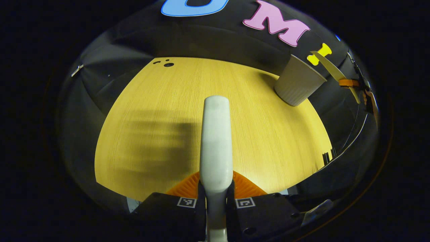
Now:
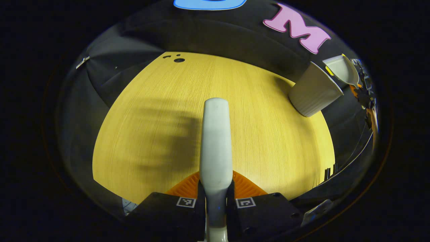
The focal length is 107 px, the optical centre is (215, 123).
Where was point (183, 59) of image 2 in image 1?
[172, 64]
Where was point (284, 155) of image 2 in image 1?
[277, 143]
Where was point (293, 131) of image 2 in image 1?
[283, 121]
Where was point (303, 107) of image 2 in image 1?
[289, 97]
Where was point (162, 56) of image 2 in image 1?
[152, 62]
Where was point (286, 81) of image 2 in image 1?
[270, 76]
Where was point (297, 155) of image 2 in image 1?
[291, 143]
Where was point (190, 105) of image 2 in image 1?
[183, 105]
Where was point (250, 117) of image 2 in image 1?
[239, 112]
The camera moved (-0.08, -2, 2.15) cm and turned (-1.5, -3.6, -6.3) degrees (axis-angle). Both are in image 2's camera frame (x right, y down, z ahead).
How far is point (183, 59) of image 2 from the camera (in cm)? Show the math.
In image 1: (172, 64)
Lens distortion: too large to triangulate
Estimated depth ≈ 42.8 cm
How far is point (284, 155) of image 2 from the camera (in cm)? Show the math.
In image 1: (277, 143)
Lens distortion: too large to triangulate
Estimated depth ≈ 25.8 cm
